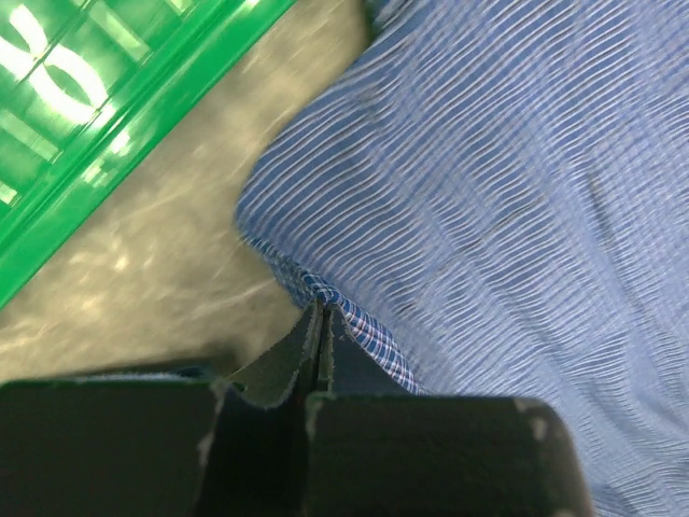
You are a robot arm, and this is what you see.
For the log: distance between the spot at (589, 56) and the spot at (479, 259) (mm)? 120 millimetres
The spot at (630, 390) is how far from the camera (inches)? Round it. 15 inches
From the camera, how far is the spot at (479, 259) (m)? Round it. 0.25 metres
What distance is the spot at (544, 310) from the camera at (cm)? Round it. 29 centimetres
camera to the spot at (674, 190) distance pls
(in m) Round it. 0.28 metres
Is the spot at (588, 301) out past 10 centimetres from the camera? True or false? true
